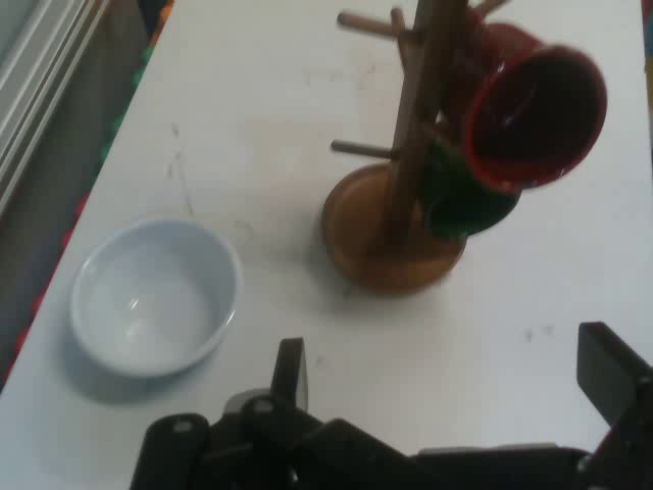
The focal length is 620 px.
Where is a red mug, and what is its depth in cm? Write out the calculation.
Pixel: (524, 102)
Edge pixels: (448, 86), (594, 142)
Apparent size = √((594 - 448)² + (142 - 86)²) = 156 px
True size ≈ 10.5 cm
Depth = focal length × true size / apparent size = 620 × 10.5 / 156 = 41.7 cm
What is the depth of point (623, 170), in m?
0.682
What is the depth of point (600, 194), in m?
0.667
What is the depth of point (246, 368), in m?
0.569
